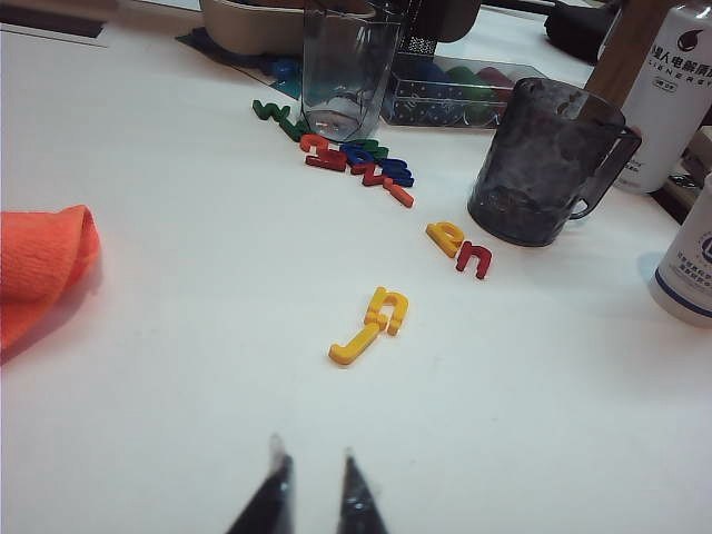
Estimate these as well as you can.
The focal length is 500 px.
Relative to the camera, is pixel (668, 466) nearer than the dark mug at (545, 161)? Yes.
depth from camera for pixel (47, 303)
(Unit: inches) Around 8.8 in.
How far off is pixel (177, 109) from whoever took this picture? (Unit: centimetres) Pixel (177, 109) sits about 41.6 cm away.
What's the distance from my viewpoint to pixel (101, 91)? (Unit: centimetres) I'd estimate 41.0 cm.
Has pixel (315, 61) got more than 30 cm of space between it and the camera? Yes.
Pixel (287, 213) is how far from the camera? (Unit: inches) Around 13.4 in.
